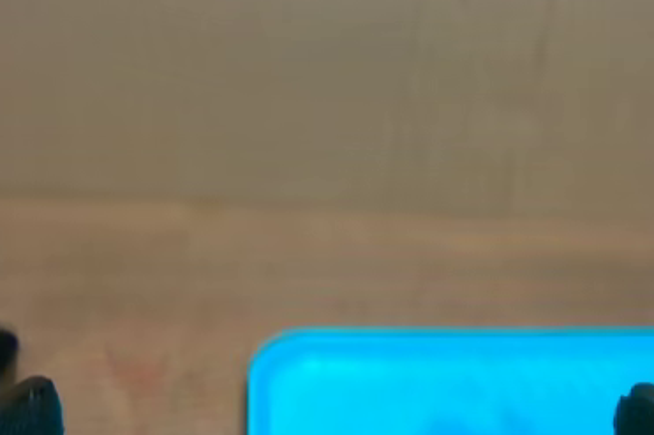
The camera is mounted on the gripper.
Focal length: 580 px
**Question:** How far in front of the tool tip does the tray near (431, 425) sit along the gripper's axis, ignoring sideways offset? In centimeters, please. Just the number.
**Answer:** 20.4

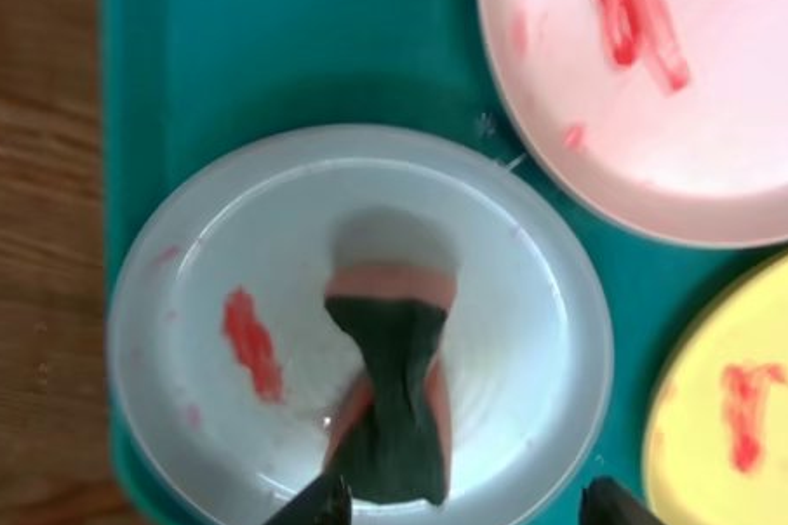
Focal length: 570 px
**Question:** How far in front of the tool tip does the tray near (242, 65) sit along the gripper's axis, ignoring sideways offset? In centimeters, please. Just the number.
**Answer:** 13.7

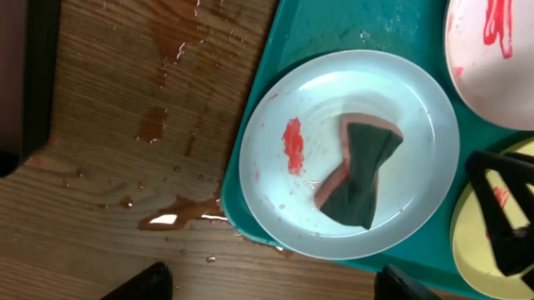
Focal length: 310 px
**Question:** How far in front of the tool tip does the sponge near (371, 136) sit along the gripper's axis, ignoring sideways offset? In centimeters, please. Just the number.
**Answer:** 15.9

